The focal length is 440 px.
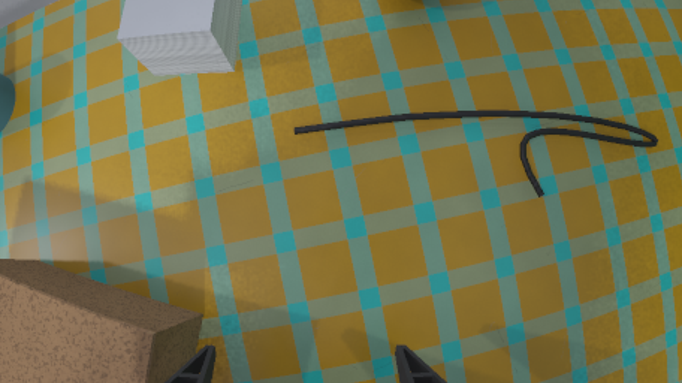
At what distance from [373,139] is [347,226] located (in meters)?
0.041

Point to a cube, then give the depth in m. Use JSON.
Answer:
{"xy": [183, 14], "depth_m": 0.164}

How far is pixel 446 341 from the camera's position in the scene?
0.186 meters

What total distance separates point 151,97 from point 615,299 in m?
0.254

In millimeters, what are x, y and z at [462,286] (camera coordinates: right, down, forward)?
(55, 42, 189)

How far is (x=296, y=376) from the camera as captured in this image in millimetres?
184

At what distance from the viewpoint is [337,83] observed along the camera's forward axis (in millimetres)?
203

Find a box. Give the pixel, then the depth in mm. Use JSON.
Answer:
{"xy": [53, 367], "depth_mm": 130}

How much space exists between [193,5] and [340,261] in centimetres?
12.7

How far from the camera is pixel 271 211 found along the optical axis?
194 mm

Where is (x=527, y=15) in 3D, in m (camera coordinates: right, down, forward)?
(0.101, -0.094, 0.210)

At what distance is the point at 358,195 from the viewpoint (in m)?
0.195

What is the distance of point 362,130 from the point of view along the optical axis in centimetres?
20.0

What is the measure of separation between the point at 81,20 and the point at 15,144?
81mm

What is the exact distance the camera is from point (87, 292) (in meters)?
0.159

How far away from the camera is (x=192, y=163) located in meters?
0.198
